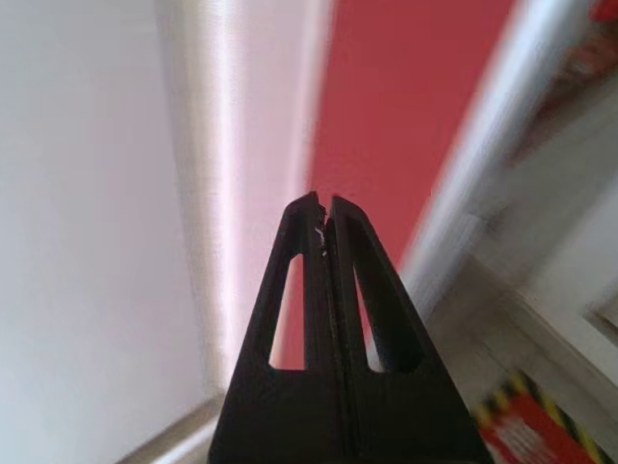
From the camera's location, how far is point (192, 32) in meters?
0.43

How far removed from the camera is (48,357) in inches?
22.34

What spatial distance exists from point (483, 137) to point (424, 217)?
0.350 feet

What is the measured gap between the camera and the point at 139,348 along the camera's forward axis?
26.93 inches

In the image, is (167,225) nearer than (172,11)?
No

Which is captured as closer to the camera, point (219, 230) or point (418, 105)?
point (418, 105)

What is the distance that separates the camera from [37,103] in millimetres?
373

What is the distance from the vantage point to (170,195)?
531mm

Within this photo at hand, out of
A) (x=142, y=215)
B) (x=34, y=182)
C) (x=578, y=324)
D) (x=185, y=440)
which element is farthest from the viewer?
(x=578, y=324)

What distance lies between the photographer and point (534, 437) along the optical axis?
4.590 feet

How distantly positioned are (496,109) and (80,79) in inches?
11.81

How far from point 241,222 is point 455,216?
24.4 centimetres

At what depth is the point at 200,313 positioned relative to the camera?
2.395ft

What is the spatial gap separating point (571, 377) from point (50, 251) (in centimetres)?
147.0

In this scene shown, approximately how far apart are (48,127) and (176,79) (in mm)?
114

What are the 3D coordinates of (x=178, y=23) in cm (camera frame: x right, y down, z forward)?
(-10.4, -16.5, 41.4)

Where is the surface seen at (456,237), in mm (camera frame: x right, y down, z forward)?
(134, 5, 493)

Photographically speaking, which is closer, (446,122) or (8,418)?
(446,122)

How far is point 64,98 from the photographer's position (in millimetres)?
386

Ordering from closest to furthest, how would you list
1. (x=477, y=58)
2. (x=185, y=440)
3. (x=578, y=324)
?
(x=477, y=58), (x=185, y=440), (x=578, y=324)

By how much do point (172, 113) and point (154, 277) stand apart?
0.22 meters

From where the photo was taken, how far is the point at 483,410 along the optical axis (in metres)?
1.40

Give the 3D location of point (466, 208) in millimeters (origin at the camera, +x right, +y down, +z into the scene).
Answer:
(130, -19, 450)
